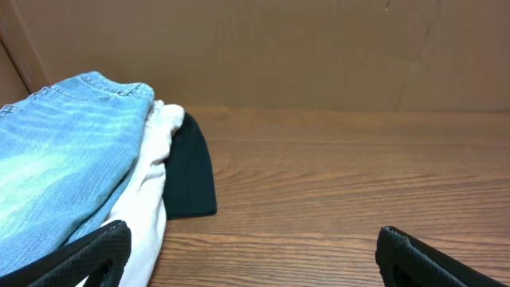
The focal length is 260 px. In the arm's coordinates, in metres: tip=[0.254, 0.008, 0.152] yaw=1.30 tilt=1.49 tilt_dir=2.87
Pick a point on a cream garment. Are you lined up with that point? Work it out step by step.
Cream garment: pixel (139, 207)
Going straight down, the gripper lands: below the image
Error right in the image ≈ -0.119 m
Error up in the image ≈ 0.134 m
Image right, in the arm's axes = (cos(yaw), sin(yaw)) = (cos(1.30), sin(1.30)) = (0.267, 0.964)
Image up, in the arm's axes = (-sin(yaw), cos(yaw)) = (-0.964, 0.267)
Move = error right × image right + error up × image up = -0.119 × (0.267, 0.964) + 0.134 × (-0.964, 0.267) = (-0.161, -0.079) m
Target = tip + move = (0.254, 0.008) + (-0.161, -0.079) = (0.093, -0.071) m
Length of the move = √((-0.161)² + (-0.079)²) = 0.179 m
Lined up (within 0.02 m)? 0.179 ≥ 0.02, so no
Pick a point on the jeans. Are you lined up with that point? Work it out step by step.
Jeans: pixel (72, 128)
Going straight down, the gripper lands: below the image
Error right in the image ≈ -0.255 m
Error up in the image ≈ 0.253 m
Image right, in the arm's axes = (cos(yaw), sin(yaw)) = (cos(1.30), sin(1.30)) = (0.267, 0.964)
Image up, in the arm's axes = (-sin(yaw), cos(yaw)) = (-0.964, 0.267)
Move = error right × image right + error up × image up = -0.255 × (0.267, 0.964) + 0.253 × (-0.964, 0.267) = (-0.312, -0.178) m
Target = tip + move = (0.254, 0.008) + (-0.312, -0.178) = (-0.058, -0.170) m
Length of the move = √((-0.312)² + (-0.178)²) = 0.359 m
Lined up (within 0.02 m)? 0.359 ≥ 0.02, so no
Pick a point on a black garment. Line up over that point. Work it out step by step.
Black garment: pixel (188, 191)
Going straight down, the gripper lands: below the image
Error right in the image ≈ -0.083 m
Error up in the image ≈ 0.195 m
Image right, in the arm's axes = (cos(yaw), sin(yaw)) = (cos(1.30), sin(1.30)) = (0.267, 0.964)
Image up, in the arm's axes = (-sin(yaw), cos(yaw)) = (-0.964, 0.267)
Move = error right × image right + error up × image up = -0.083 × (0.267, 0.964) + 0.195 × (-0.964, 0.267) = (-0.210, -0.028) m
Target = tip + move = (0.254, 0.008) + (-0.210, -0.028) = (0.044, -0.020) m
Length of the move = √((-0.210)² + (-0.028)²) = 0.212 m
Lined up to begin with (within 0.02 m)? 0.212 ≥ 0.02, so no
